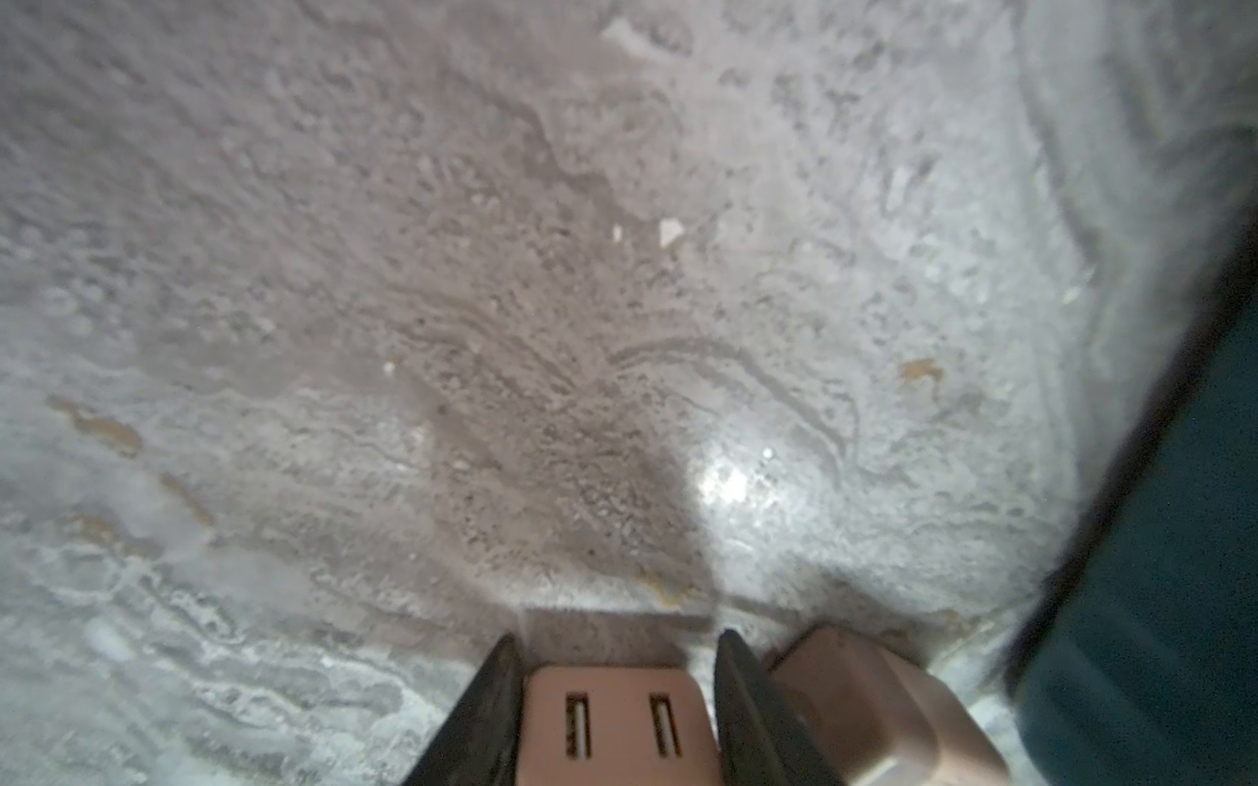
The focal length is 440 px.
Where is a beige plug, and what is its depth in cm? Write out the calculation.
Pixel: (613, 727)
Edge pixels: (521, 726), (710, 726)
Apparent size = 710 - 521 = 189 px
Actual size: about 3.5 cm
Distance = focal length * actual size / apparent size = 440 * 3.5 / 189 = 8.1 cm
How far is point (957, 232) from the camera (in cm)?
6.8
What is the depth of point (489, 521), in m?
0.080
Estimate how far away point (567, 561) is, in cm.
8.6
